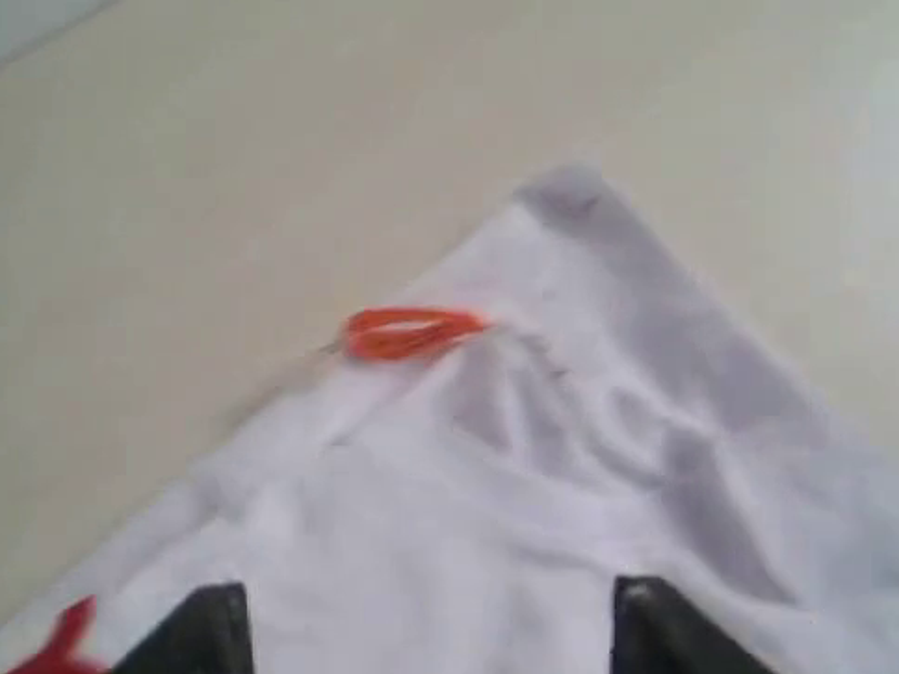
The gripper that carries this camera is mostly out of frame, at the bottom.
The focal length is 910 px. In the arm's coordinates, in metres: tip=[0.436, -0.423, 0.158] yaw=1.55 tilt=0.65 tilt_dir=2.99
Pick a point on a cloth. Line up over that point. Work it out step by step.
Cloth: pixel (429, 524)
Spot straight below the gripper: (373, 659)
Gap right in the image ≈ 0.018 m
Gap up in the image ≈ 0.042 m
Image right, in the arm's axes = (cos(yaw), sin(yaw)) = (cos(1.55), sin(1.55)) = (0.021, 1.000)
Image up, in the arm's axes = (-sin(yaw), cos(yaw)) = (-1.000, 0.021)
Move = gap right × image right + gap up × image up = 0.018 × (0.021, 1.000) + 0.042 × (-1.000, 0.021) = (-0.042, 0.019) m
Goal = tip + move = (0.436, -0.423) + (-0.042, 0.019) = (0.394, -0.404) m
Length of the move = √((-0.042)² + 0.019²) = 0.046 m
Lined up before moving (within 0.02 m)? 0.046 ≥ 0.02, so no
